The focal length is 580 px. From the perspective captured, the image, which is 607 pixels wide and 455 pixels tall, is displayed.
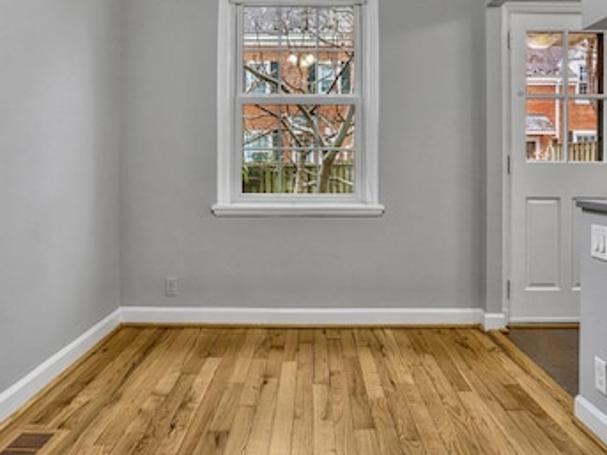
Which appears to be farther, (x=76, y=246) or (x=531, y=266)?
(x=531, y=266)

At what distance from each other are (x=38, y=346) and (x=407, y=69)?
8.75 feet

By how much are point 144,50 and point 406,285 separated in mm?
2327

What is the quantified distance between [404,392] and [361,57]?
2.17m

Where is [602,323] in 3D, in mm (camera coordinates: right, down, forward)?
(1162, 365, 2288)

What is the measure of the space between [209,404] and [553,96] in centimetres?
287

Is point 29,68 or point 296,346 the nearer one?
point 29,68

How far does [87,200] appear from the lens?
3333 mm

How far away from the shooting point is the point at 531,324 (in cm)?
392

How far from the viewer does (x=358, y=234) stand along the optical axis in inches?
152

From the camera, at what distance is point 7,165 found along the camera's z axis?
8.00 feet

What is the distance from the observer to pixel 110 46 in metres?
3.57

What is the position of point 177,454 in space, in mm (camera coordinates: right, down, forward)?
(-454, 812, 2201)

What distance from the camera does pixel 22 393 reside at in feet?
8.68

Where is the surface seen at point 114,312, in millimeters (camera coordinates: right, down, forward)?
(-1219, 536, 3836)

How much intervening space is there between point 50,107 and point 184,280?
152 centimetres

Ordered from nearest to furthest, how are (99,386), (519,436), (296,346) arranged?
(519,436), (99,386), (296,346)

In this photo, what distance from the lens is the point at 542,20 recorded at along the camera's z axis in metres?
3.74

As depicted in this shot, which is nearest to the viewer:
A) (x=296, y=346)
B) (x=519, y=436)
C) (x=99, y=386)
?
(x=519, y=436)

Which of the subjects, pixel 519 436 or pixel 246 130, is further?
pixel 246 130

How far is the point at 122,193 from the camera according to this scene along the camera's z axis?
3.87 metres

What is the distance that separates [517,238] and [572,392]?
130cm

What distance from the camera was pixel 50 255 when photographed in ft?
9.46
